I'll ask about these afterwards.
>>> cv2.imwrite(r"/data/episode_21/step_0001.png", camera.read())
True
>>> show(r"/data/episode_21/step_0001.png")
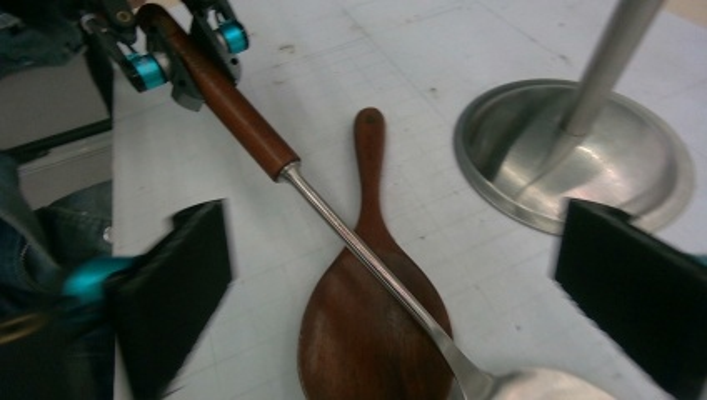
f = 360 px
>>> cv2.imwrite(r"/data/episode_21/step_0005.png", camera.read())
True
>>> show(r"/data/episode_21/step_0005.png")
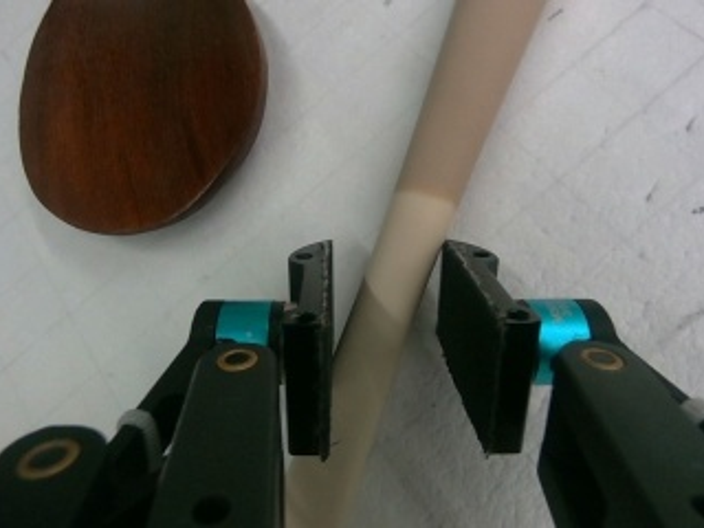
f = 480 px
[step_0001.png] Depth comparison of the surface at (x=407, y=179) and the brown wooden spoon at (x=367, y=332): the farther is the surface at (x=407, y=179).
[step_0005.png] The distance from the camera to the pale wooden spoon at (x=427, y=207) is nine centimetres.
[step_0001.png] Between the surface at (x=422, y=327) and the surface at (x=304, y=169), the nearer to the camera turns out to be the surface at (x=422, y=327).
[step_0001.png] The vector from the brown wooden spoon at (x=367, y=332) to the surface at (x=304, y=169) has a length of thirteen centimetres.
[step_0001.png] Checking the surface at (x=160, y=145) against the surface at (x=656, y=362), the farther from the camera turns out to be the surface at (x=160, y=145).
